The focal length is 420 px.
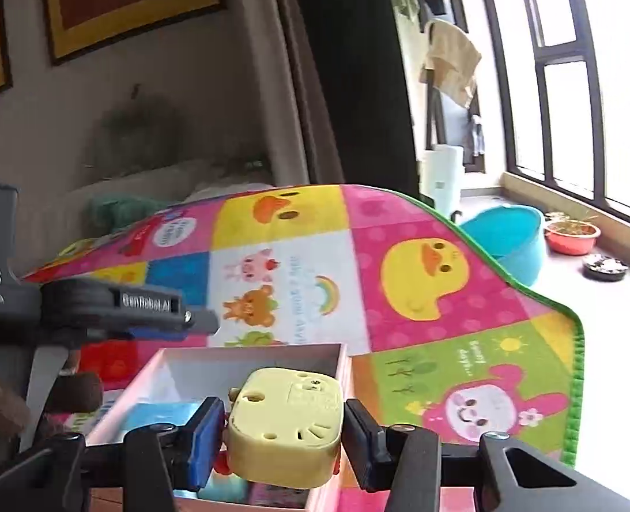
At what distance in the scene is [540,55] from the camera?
8.375ft

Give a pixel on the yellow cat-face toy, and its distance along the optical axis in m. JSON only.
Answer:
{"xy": [283, 436], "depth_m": 0.110}

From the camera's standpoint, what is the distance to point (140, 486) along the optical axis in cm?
6.2

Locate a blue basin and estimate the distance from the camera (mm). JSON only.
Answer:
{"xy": [505, 245], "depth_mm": 1143}

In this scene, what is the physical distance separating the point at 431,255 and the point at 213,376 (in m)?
0.318

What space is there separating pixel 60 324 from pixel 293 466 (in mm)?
158

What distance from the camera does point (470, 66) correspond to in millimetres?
1355

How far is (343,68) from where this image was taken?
100.9cm

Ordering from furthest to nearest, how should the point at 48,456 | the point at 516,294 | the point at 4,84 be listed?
the point at 4,84 > the point at 516,294 > the point at 48,456

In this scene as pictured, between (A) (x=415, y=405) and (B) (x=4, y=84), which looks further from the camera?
(B) (x=4, y=84)

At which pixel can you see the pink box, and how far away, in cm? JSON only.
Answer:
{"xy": [252, 353], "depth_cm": 40.4}

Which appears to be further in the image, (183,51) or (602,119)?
(602,119)

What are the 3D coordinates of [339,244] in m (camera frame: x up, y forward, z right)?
(0.016, 0.580, 0.033)

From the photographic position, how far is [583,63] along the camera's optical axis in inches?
81.54

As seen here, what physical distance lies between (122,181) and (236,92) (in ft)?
1.545

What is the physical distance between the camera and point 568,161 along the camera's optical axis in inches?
102.94

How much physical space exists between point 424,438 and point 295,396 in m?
0.048

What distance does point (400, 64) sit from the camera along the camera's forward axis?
1.058m

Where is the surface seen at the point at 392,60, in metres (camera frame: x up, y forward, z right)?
(0.522, 1.047, 0.212)

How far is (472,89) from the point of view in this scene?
4.661 ft

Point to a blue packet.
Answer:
(159, 416)
